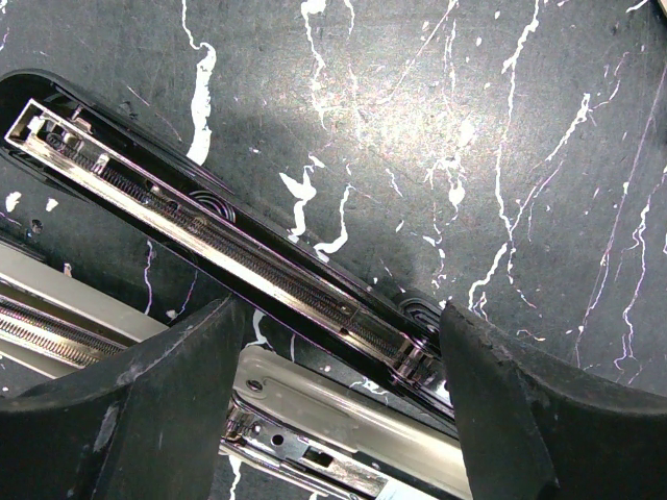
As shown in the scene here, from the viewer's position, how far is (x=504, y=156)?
16.3 cm

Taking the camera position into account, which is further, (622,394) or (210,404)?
(210,404)

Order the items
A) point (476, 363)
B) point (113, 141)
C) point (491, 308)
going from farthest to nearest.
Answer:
point (491, 308), point (113, 141), point (476, 363)

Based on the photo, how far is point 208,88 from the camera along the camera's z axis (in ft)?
0.483

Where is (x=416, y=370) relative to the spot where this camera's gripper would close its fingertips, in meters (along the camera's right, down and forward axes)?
(0.027, 0.022, 0.004)

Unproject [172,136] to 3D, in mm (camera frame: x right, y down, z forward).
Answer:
(-53, -37, 149)

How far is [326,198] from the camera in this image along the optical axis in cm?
15.9

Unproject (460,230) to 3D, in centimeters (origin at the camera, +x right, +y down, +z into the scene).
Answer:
(4.7, -0.7, 16.7)

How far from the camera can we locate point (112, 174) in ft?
0.425

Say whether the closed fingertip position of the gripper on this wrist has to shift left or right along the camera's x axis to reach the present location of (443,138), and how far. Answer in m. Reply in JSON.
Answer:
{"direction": "right", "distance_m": 0.038}

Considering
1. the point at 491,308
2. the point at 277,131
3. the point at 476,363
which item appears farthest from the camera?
the point at 491,308

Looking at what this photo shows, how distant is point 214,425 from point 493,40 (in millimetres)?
151

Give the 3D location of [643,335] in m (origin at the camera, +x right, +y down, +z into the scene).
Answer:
(0.132, 0.037, 0.187)

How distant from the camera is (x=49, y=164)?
0.417 ft

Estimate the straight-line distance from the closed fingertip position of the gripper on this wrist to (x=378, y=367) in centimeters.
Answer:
2.5

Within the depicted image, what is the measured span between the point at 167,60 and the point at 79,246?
0.068 meters

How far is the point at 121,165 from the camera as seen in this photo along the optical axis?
0.426 ft

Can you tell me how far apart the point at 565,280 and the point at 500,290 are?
0.090 ft

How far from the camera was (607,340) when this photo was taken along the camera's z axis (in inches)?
7.30

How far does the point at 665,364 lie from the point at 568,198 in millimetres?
92

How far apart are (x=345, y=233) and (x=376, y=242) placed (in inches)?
0.47

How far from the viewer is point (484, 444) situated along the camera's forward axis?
0.329 feet

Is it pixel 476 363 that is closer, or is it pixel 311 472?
pixel 476 363

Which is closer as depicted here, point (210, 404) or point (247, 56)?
point (210, 404)

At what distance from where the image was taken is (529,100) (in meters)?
0.159

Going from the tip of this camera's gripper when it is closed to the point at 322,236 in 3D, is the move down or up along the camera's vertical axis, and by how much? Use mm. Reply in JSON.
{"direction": "up", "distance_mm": 24}

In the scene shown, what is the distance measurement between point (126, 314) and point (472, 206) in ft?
0.412
